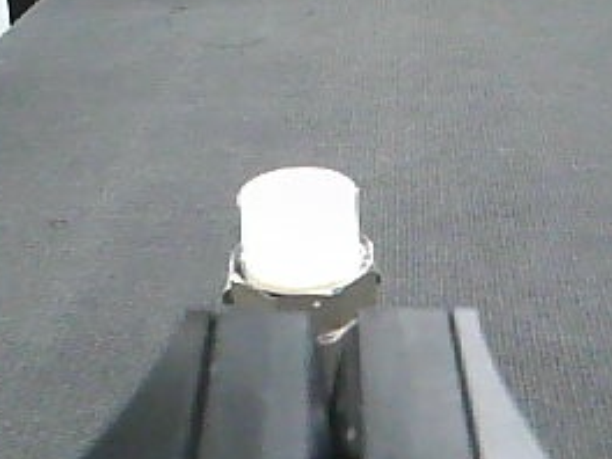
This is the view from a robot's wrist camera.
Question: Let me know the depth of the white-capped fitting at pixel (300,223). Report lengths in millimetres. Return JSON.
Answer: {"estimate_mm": 293}

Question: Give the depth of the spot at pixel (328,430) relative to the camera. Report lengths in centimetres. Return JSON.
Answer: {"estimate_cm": 9.0}

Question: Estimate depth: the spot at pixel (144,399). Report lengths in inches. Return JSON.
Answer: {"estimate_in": 3.7}

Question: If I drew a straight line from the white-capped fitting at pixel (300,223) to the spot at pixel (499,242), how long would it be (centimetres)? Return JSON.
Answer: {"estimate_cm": 19.6}

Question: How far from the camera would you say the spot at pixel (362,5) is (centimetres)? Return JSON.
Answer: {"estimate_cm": 77.1}

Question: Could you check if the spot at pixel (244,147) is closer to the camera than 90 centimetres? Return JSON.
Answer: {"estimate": true}

